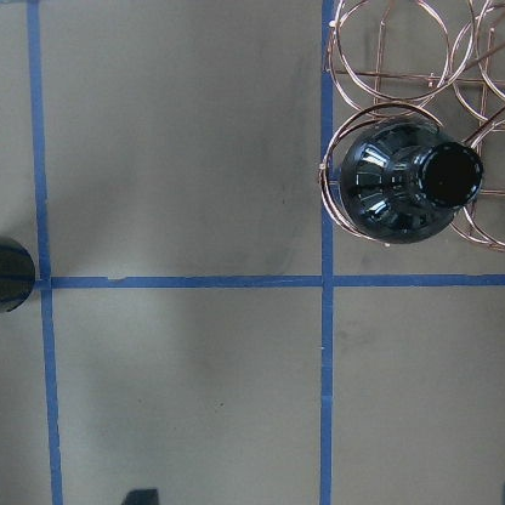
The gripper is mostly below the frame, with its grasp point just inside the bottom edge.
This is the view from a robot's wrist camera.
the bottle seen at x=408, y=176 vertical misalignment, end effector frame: 97 millimetres up
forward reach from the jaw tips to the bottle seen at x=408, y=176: 89 millimetres
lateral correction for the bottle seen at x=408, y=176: right
